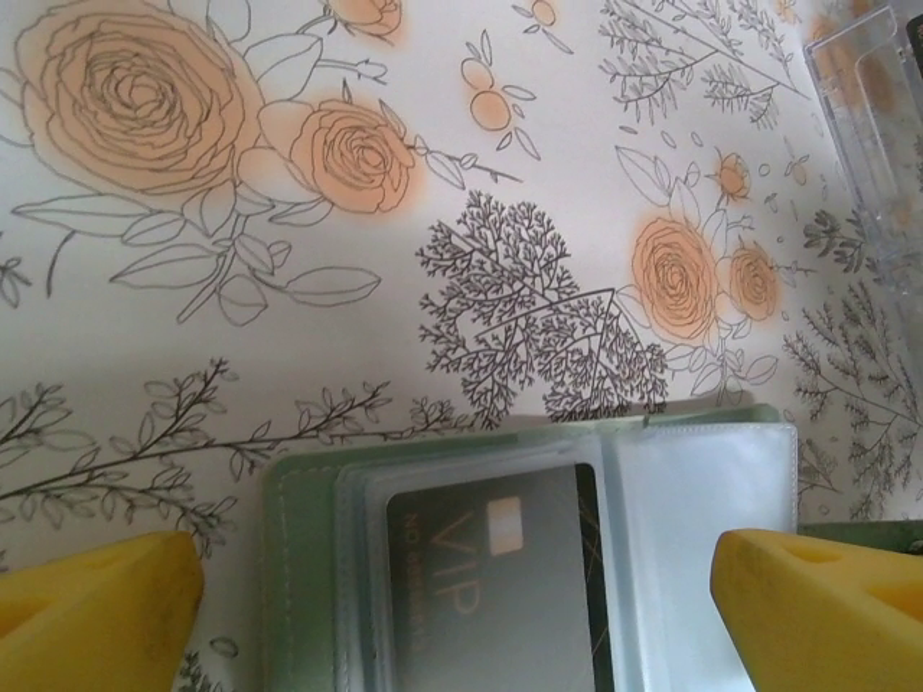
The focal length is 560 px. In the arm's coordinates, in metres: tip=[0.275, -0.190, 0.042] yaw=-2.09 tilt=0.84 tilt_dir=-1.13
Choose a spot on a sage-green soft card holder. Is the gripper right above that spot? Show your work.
Sage-green soft card holder: at (312, 503)
Spot straight below the gripper: (426, 541)
Gap right in the picture ≈ -0.021 m
Gap up in the picture ≈ 0.008 m
Picture right, in the arm's axes = (cos(yaw), sin(yaw)) = (cos(-2.09), sin(-2.09)) = (-0.496, -0.868)
Picture up, in the arm's axes = (-sin(yaw), cos(yaw)) = (0.868, -0.496)
Move = gap right · picture right + gap up · picture up = -0.021 · (-0.496, -0.868) + 0.008 · (0.868, -0.496) = (0.017, 0.014) m
Goal = tip + move = (0.275, -0.190) + (0.017, 0.014) = (0.292, -0.176) m
Distance to move = √(0.017² + 0.014²) = 0.022 m
Lined up (within 0.02 m)? 0.022 ≥ 0.02, so no
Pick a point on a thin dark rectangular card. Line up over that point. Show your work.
Thin dark rectangular card: at (498, 580)
Spot straight below the gripper: (426, 541)
Gap right in the picture ≈ 0.017 m
Gap up in the picture ≈ -0.009 m
Picture right, in the arm's axes = (cos(yaw), sin(yaw)) = (cos(-2.09), sin(-2.09)) = (-0.496, -0.868)
Picture up, in the arm's axes = (-sin(yaw), cos(yaw)) = (0.868, -0.496)
Move = gap right · picture right + gap up · picture up = 0.017 · (-0.496, -0.868) + (-0.009) · (0.868, -0.496) = (-0.016, -0.010) m
Goal = tip + move = (0.275, -0.190) + (-0.016, -0.010) = (0.259, -0.200) m
Distance to move = √((-0.016)² + (-0.010)²) = 0.019 m
Lined up already (within 0.02 m)? 0.019 < 0.02, so yes
